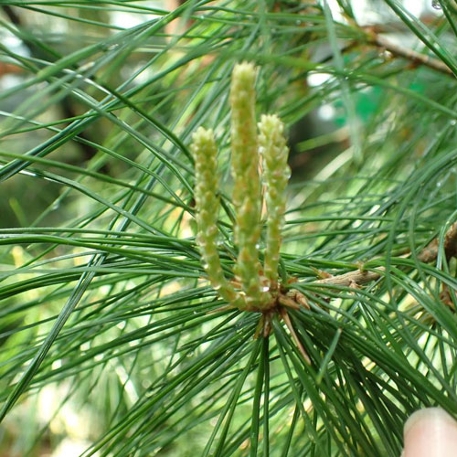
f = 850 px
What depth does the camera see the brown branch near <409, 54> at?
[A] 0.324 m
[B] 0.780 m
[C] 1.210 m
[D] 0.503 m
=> [A] 0.324 m
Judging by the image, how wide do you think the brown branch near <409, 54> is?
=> 0.004 m
